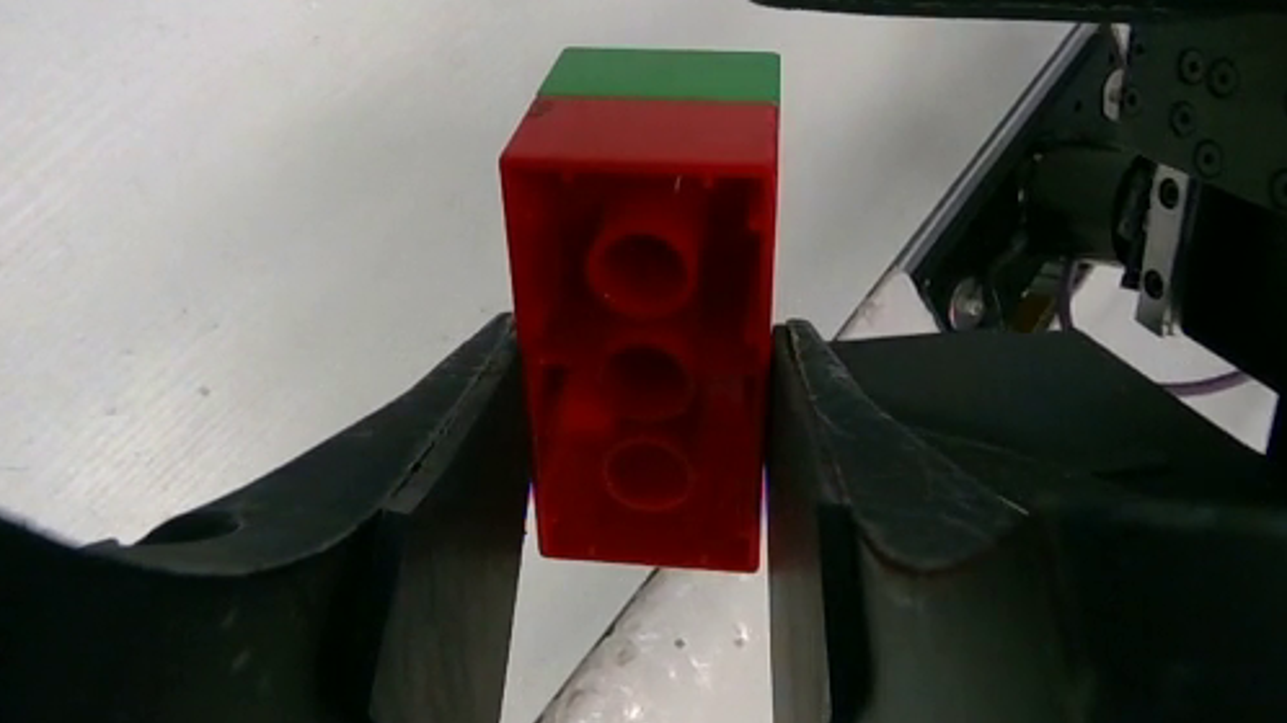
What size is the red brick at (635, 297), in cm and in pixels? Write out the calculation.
Actual size: about 7.2 cm
Opposite edges: (629, 564), (641, 53)
Size in the image = sqrt((641 - 629)^2 + (564 - 53)^2) = 511 px
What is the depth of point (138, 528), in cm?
29.3
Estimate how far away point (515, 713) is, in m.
0.39
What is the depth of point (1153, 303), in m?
0.20
